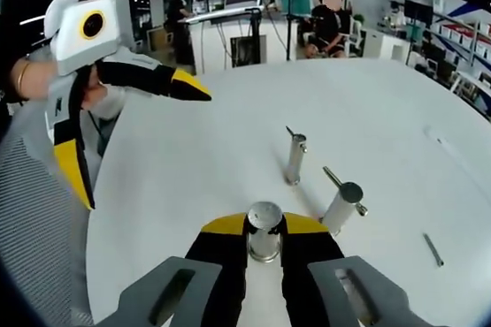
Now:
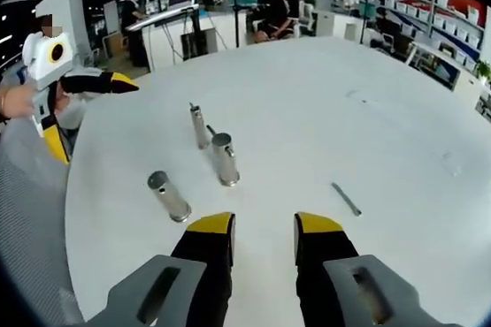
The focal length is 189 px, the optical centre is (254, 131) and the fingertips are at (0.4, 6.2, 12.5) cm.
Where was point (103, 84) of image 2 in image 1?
[157, 82]
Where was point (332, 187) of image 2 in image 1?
[423, 238]
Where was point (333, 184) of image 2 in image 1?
[425, 235]
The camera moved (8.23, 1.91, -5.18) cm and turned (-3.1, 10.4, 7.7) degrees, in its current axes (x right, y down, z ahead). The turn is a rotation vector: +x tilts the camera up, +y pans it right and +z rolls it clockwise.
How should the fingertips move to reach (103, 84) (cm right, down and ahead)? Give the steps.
Match in image 1: (157, 82)
Lens distortion: too large to triangulate
Estimated depth ≈ 20.1 cm
Right of the camera ≈ -21.9 cm
Down from the camera ≈ -6.8 cm
From the fingertips = (right, down, depth) − fingertips = (-21.9, -6.8, 20.1) − (0.4, 6.2, 12.5) = (-22.3, -13.0, 7.6) cm
Between the fingers? no
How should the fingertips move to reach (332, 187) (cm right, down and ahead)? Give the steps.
Match in image 1: (423, 238)
Lens distortion: too large to triangulate
Estimated depth ≈ 20.4 cm
Right of the camera ≈ 9.3 cm
Down from the camera ≈ 6.7 cm
From the fingertips = (right, down, depth) − fingertips = (9.3, 6.7, 20.4) − (0.4, 6.2, 12.5) = (8.9, 0.5, 7.9) cm
Between the fingers? no
